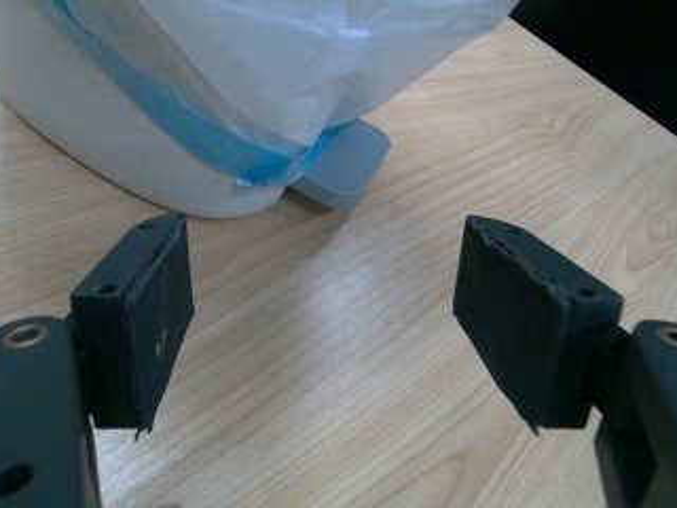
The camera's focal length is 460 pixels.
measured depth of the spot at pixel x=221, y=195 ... 20.4 cm
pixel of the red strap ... No red strap in view
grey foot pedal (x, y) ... x=345, y=170
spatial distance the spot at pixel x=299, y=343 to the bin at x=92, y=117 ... 13.0 cm
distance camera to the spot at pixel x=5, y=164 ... 19.7 cm
